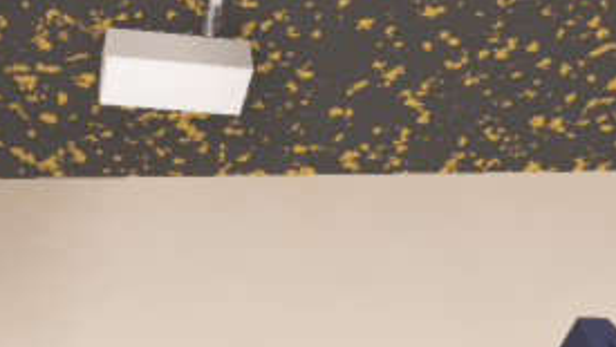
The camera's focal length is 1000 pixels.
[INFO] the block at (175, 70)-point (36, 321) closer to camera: The block at (175, 70)
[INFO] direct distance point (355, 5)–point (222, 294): 16 inches
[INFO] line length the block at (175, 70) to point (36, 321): 15 inches
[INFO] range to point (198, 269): 30 inches
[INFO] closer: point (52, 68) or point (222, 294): Point (52, 68)
